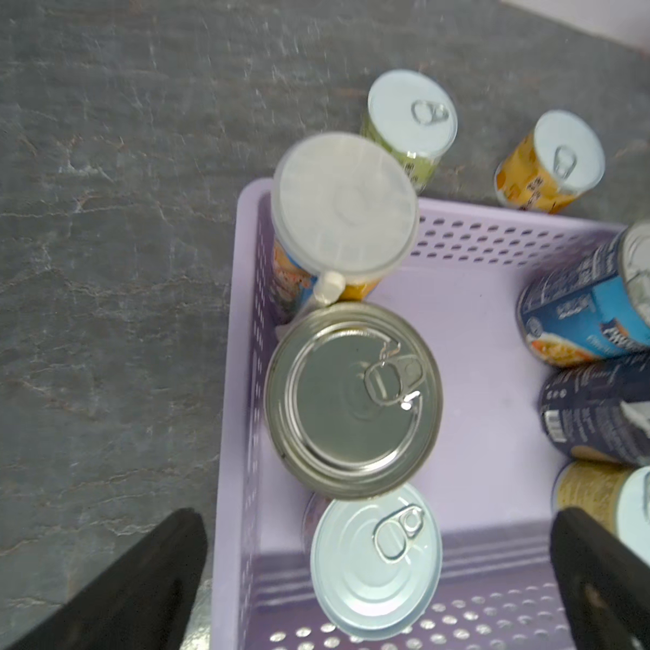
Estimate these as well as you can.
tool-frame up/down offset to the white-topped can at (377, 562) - 12 cm down
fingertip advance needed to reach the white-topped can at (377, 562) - 6 cm
